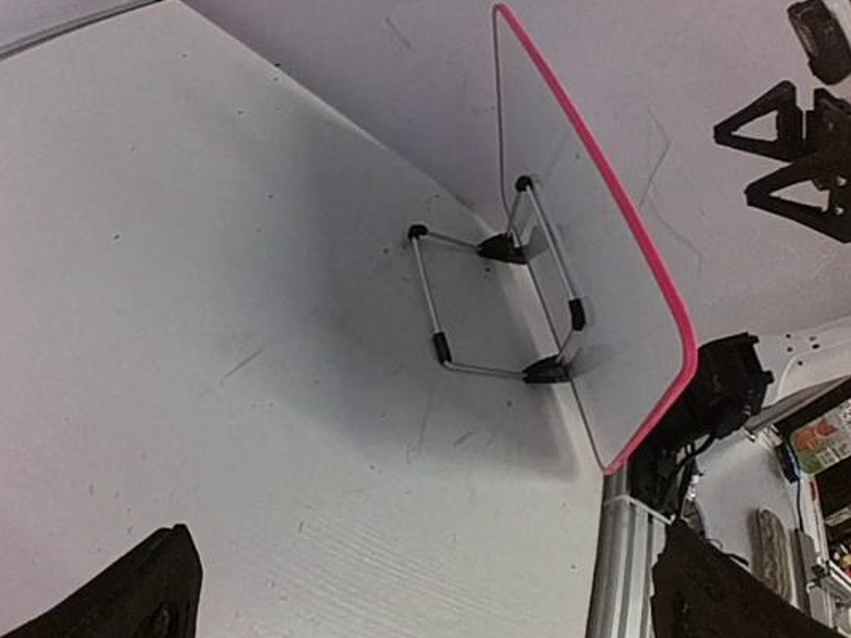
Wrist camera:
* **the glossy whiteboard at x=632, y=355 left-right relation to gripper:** right
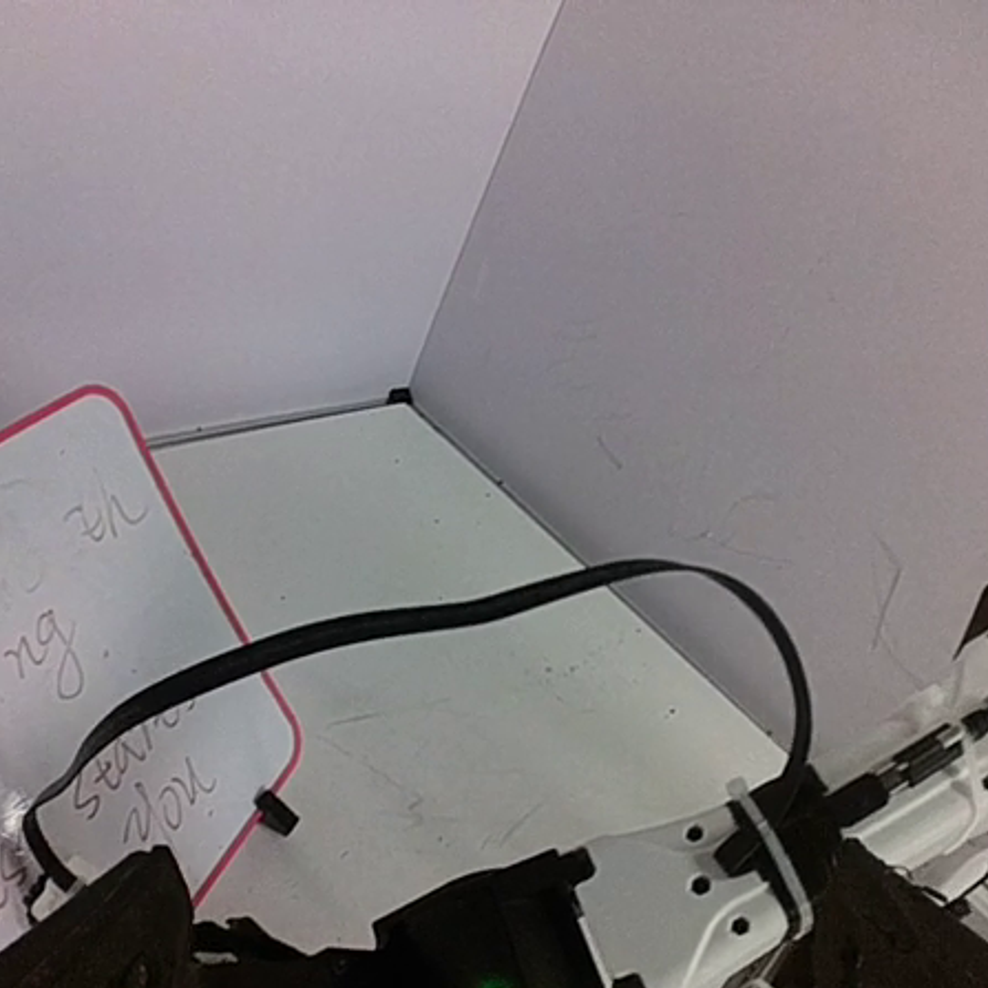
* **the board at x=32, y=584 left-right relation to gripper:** left
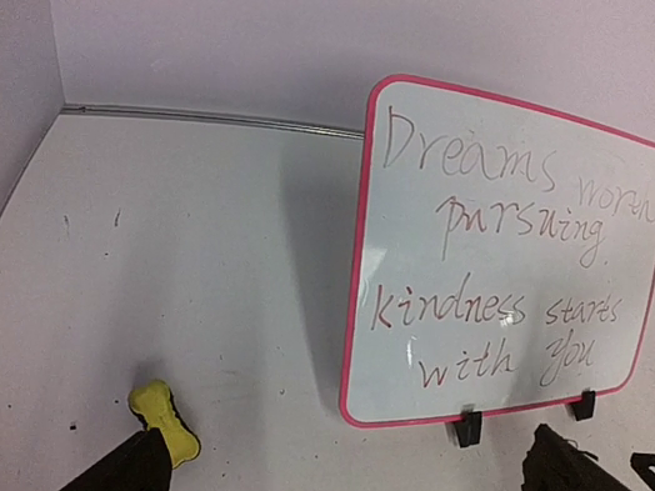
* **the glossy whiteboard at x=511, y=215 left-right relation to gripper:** right
